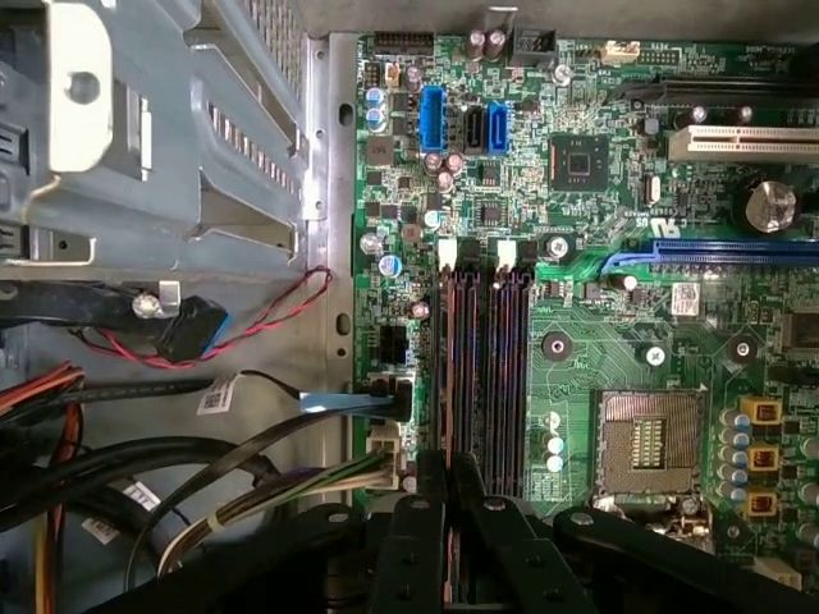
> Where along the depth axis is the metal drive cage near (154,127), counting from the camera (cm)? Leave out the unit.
7.4
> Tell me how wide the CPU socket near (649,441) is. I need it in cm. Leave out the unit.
4.2
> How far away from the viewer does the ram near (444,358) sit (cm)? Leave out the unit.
19.5
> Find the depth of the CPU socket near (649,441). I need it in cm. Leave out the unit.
20.3
